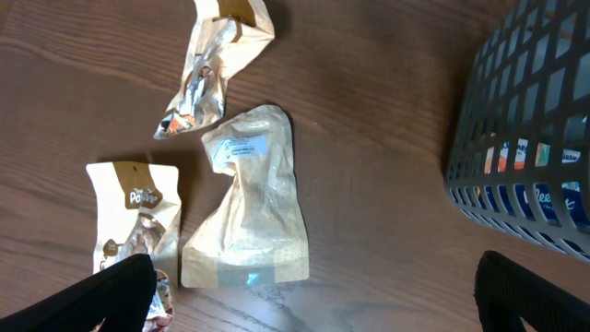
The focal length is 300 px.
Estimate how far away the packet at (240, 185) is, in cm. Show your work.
True span ≈ 20.8 cm
Edge pixels: (236, 116), (246, 284)
Span in pixels = √((246 - 236)² + (284 - 116)²) = 168 px
Distance = focal length × true span / span in pixels = 300 × 20.8 / 168 = 37.1 cm
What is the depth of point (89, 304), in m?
0.068
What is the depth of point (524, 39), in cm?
24.0
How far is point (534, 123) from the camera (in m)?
0.191
